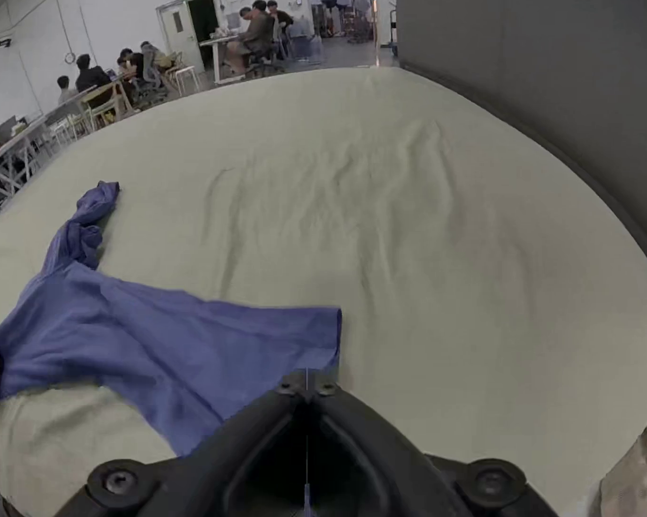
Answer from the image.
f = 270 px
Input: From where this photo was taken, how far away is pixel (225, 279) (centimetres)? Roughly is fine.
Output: 28 centimetres or so.
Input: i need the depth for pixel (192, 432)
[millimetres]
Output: The camera is 170 millimetres from pixel (192, 432).
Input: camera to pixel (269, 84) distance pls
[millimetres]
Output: Pixel (269, 84) sits about 908 millimetres away.
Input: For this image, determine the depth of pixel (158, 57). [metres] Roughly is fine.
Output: I'd say 3.40 metres.
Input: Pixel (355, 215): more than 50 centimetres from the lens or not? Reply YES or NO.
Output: NO
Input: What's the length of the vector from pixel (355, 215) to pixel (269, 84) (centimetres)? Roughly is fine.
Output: About 89 centimetres, straight-line.
